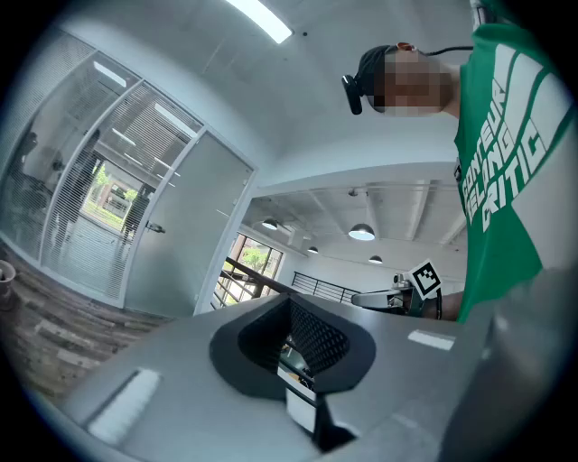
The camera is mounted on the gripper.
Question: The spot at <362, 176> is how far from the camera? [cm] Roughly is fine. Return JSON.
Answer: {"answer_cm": 116}

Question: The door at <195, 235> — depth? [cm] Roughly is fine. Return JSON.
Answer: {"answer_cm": 134}

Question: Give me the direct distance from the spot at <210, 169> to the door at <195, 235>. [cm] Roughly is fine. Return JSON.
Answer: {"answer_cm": 79}

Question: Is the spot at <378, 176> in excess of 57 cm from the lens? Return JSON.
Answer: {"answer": true}

